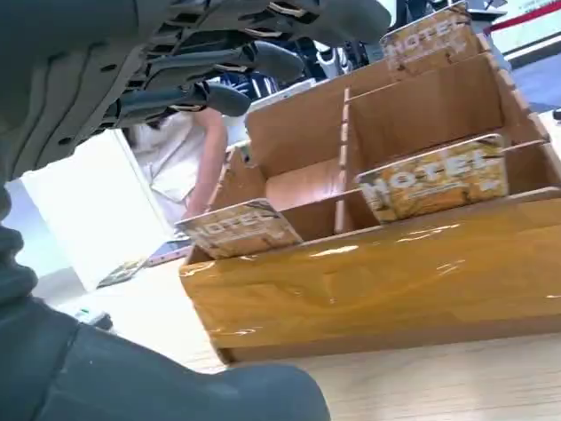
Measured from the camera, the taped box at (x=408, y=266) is 0.17 m away.
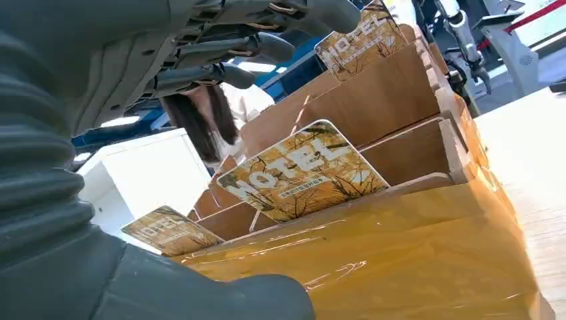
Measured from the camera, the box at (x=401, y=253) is 0.10 m away.
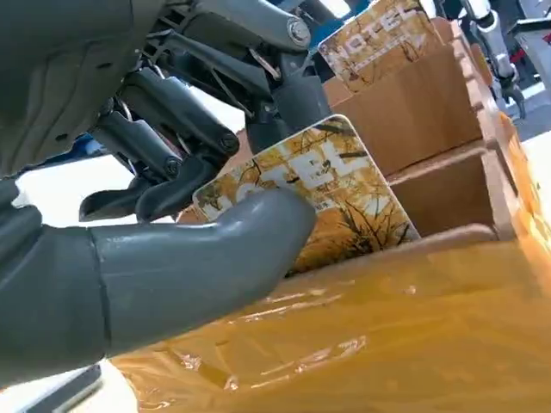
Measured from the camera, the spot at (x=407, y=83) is 0.20 m away.
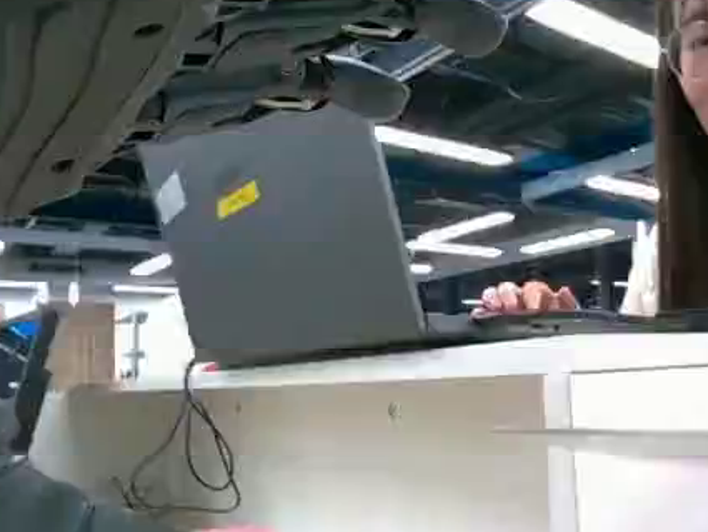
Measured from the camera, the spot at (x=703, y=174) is 0.59 m away.
